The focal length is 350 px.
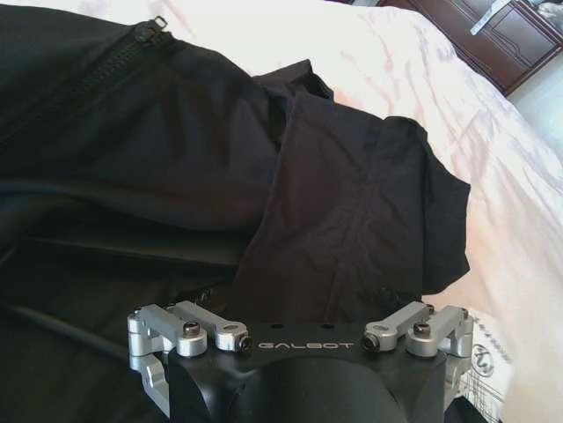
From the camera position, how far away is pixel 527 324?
399 mm

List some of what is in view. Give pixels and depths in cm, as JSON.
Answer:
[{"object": "zipper", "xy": [149, 44], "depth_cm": 21.0}]

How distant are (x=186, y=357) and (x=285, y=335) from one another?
36 mm

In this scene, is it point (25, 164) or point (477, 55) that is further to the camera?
point (477, 55)

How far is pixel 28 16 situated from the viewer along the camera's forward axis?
0.19m

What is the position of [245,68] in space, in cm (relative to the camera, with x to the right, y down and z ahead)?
(-3.5, -16.5, 39.0)

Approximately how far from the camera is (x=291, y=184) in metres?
0.24

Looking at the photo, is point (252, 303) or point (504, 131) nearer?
point (252, 303)

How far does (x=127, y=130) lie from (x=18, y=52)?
60mm

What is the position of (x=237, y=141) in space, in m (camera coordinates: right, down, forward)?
(-0.027, -0.049, 0.234)

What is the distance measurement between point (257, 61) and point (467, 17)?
256.0cm

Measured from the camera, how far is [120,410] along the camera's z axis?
6.35 inches

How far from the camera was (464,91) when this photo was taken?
0.95 m

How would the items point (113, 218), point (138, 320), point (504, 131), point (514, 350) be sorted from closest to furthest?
point (138, 320)
point (113, 218)
point (514, 350)
point (504, 131)

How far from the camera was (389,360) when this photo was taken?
0.11 meters

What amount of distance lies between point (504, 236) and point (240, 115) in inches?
18.01

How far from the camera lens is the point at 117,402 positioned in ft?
0.53

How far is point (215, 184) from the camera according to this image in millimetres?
220
